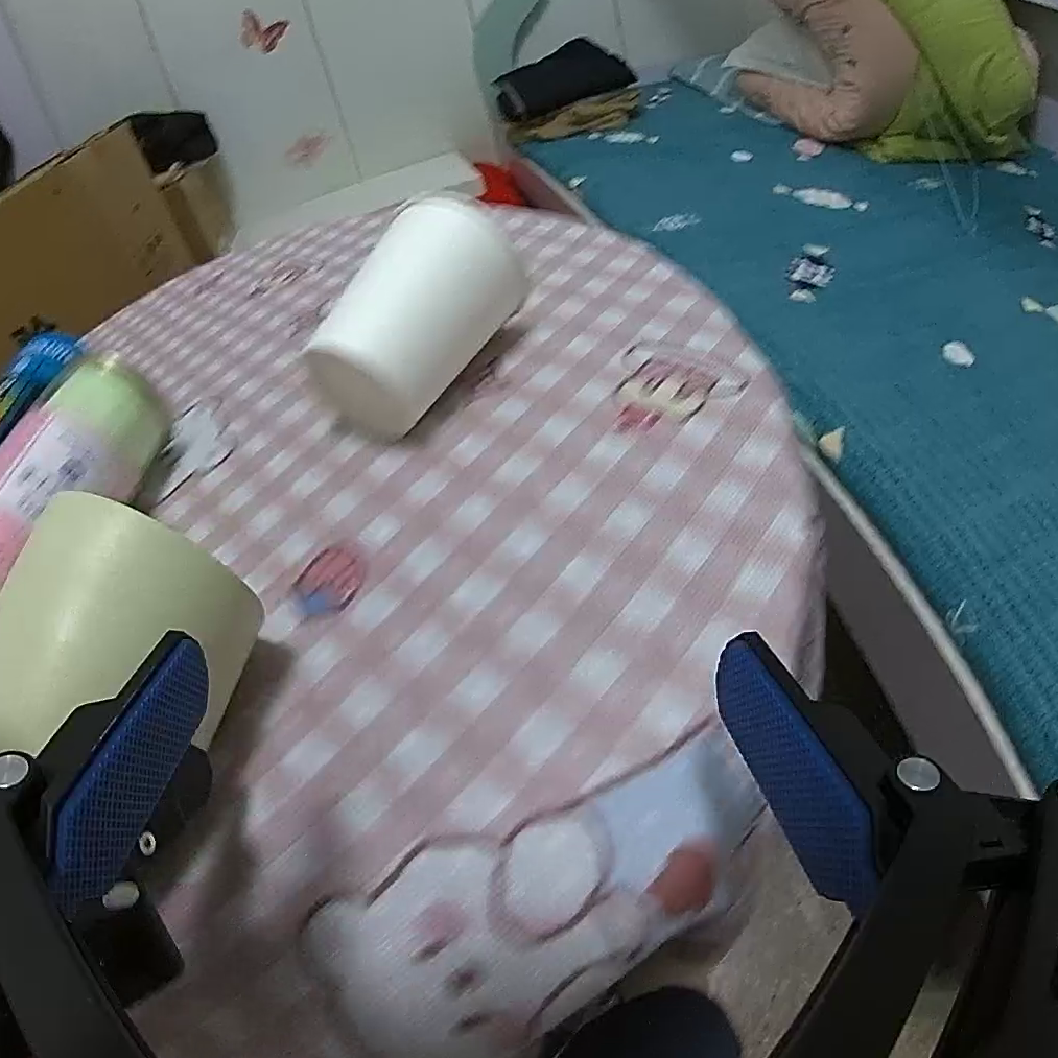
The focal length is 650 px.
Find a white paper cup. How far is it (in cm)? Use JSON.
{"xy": [417, 313], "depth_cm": 24.5}
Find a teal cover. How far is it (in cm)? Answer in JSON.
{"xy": [981, 363], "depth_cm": 55.7}
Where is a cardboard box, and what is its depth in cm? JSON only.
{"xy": [72, 251], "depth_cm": 90.5}
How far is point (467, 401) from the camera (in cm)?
27.3
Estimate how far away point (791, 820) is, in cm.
7.4
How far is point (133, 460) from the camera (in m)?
0.26
